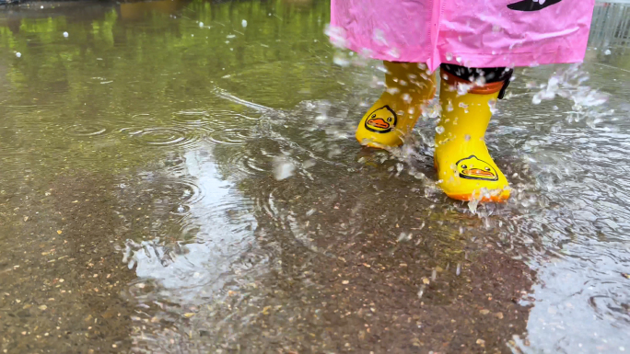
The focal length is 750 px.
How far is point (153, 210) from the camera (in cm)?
113.2
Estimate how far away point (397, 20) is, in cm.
120.9
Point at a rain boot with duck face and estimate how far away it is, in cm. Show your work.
Position in the image: (467, 142)
Edge pixels: (460, 78), (473, 199)
Size in pixels = sqrt((473 - 460)**2 + (199 - 78)**2) = 122 px
Physical size ~ 20.0 cm
Depth = focal length * physical size / size in pixels = 750 * 20.0 / 122 = 123.0 cm
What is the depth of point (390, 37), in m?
1.223
